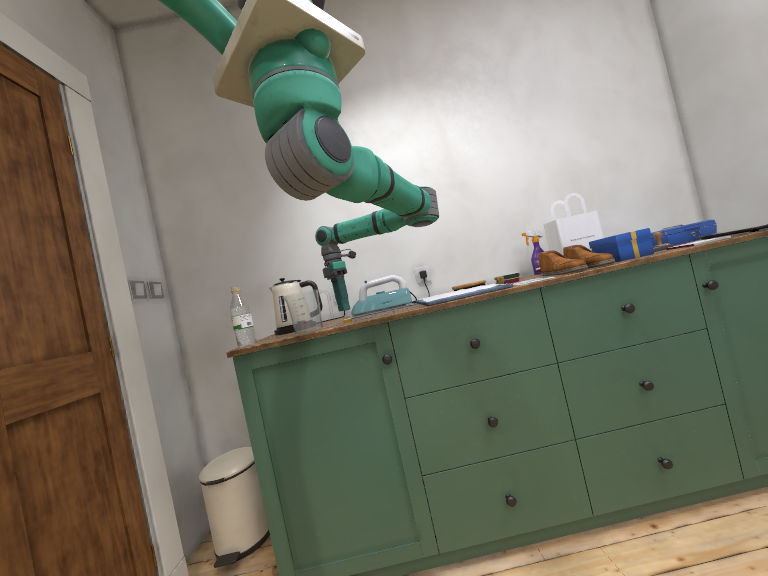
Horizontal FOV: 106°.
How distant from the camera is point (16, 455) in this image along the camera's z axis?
741 millimetres

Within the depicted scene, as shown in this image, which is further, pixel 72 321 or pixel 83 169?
pixel 83 169

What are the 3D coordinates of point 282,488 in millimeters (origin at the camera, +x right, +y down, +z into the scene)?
(-346, 684, 990)

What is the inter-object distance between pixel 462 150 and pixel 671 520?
5.758 feet

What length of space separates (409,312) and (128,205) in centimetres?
147.8

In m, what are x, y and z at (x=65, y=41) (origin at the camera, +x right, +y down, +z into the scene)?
(-1.391, -1.077, 1.267)

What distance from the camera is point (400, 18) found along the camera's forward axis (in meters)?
1.605

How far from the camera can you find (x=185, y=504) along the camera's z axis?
135.6 cm

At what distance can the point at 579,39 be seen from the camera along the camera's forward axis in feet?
5.310

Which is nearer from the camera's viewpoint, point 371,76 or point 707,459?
point 707,459

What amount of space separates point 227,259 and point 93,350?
0.698 meters

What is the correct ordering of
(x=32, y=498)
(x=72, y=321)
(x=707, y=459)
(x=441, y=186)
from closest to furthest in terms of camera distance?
1. (x=32, y=498)
2. (x=72, y=321)
3. (x=707, y=459)
4. (x=441, y=186)

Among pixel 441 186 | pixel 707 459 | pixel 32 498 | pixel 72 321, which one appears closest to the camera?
pixel 32 498

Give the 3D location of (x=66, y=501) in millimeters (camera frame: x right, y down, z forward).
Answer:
(-901, 606, 823)

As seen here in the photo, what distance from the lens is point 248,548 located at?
1.255m

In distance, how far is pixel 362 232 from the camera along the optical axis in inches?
39.08

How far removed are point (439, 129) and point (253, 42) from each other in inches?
53.32

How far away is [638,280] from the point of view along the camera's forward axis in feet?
3.341

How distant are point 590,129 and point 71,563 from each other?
2.717 metres

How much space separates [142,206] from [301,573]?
69.70 inches

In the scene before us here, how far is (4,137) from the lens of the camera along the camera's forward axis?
87.0cm

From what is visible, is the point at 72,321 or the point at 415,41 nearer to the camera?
the point at 72,321

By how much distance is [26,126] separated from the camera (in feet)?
3.075
